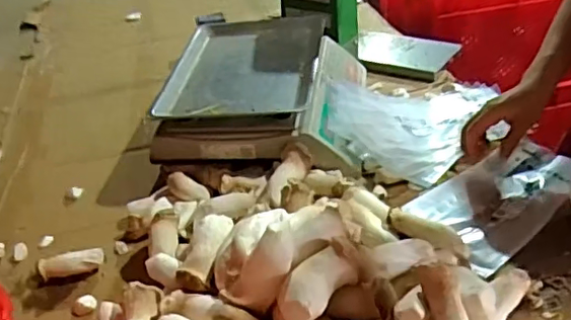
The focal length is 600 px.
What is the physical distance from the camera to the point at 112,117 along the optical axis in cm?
108.8

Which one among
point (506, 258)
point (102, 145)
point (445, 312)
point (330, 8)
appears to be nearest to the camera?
point (445, 312)

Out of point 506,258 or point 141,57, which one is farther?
point 141,57

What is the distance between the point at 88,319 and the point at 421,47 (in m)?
0.79

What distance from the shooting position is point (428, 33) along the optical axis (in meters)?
1.33

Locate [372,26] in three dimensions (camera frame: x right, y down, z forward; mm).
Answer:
(192, -294, 1323)

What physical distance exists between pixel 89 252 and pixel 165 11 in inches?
34.88

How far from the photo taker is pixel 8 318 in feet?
2.33

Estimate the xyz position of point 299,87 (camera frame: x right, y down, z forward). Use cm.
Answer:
(2.1, -10.9, 89.8)

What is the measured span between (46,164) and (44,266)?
26.4cm

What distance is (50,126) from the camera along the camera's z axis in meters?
1.08

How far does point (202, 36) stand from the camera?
1062 millimetres

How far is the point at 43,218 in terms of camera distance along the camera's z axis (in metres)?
0.87

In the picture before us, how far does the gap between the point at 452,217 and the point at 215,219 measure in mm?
309

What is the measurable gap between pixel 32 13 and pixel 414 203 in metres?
1.26

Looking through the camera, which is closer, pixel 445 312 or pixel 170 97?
pixel 445 312

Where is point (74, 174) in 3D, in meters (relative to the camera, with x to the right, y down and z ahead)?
(-0.334, 0.023, 0.946)

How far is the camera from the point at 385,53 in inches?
46.04

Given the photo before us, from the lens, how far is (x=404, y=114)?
3.190 feet

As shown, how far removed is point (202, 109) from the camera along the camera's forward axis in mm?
867

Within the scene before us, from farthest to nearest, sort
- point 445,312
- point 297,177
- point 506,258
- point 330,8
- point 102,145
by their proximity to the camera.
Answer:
1. point 330,8
2. point 102,145
3. point 297,177
4. point 506,258
5. point 445,312

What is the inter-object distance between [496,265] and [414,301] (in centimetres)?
20.1
